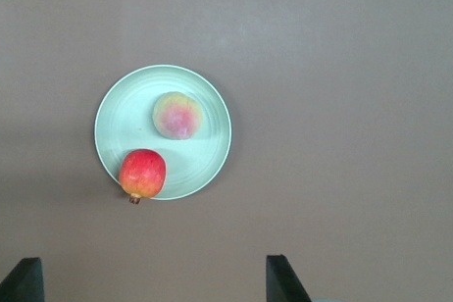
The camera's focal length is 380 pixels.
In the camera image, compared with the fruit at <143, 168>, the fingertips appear lower.
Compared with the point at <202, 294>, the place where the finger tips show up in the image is higher.
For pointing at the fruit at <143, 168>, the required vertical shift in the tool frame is down.
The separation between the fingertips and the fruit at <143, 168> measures 43.2 cm.
